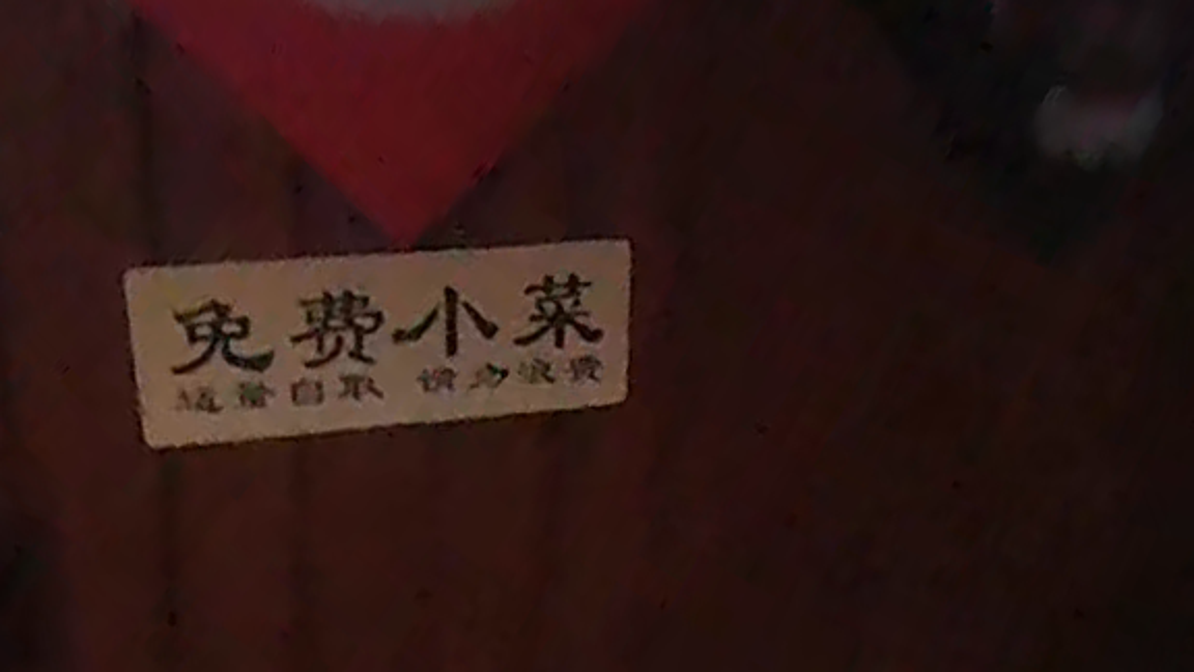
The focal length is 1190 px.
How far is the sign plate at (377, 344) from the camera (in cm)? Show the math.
Opposite edges: (134, 359), (629, 325)
Physical span ~ 24.2 cm
Span in the image = sqrt((629 - 134)**2 + (359 - 325)**2) = 496 px
Depth = focal length * physical span / span in the image = 1190 * 24.2 / 496 = 58.1 cm
